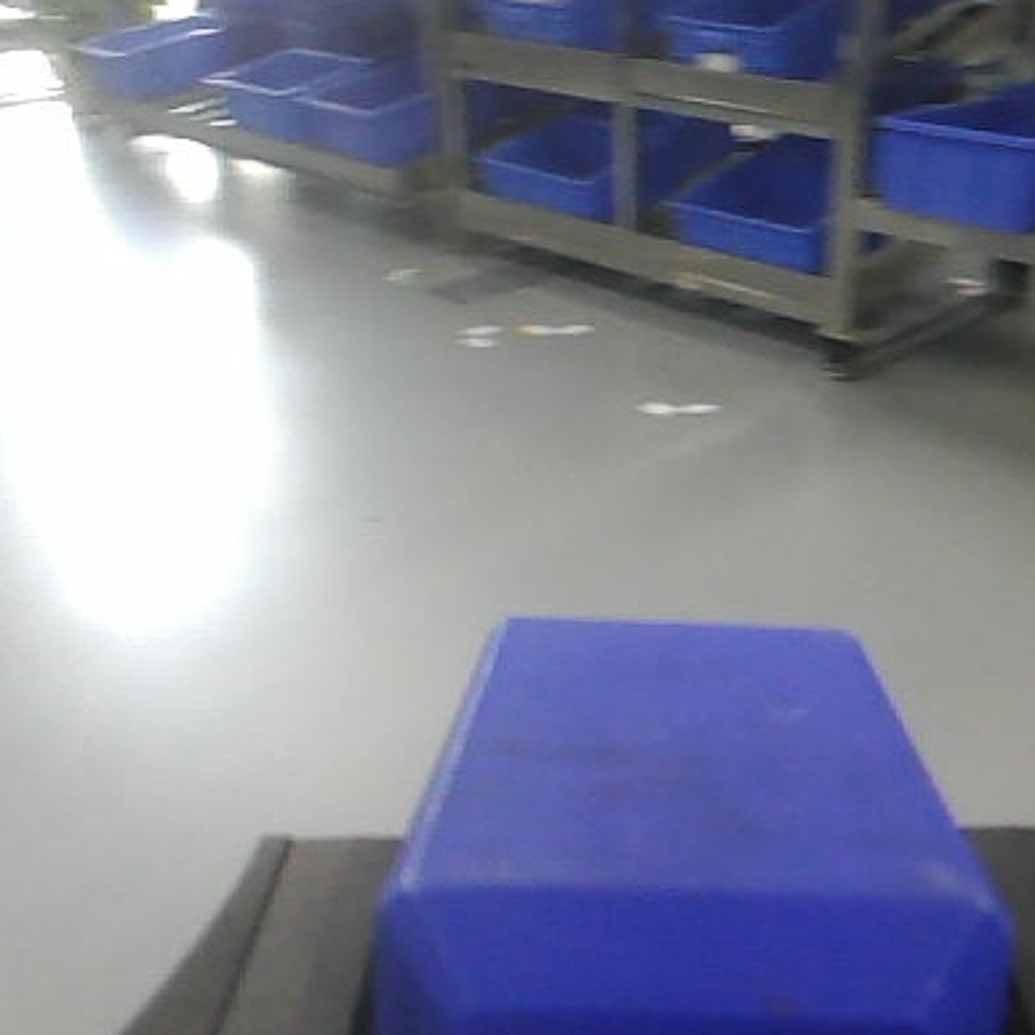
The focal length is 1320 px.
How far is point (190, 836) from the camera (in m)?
1.606
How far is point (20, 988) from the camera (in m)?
1.405
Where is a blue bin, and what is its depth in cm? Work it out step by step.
Pixel: (694, 958)
Edges: (377, 933), (1009, 933)
Apparent size = 1009 - 377 = 632 px
Actual size: about 4.3 cm
Depth = focal length * actual size / apparent size = 1320 * 4.3 / 632 = 9.0 cm
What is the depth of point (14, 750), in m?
1.763
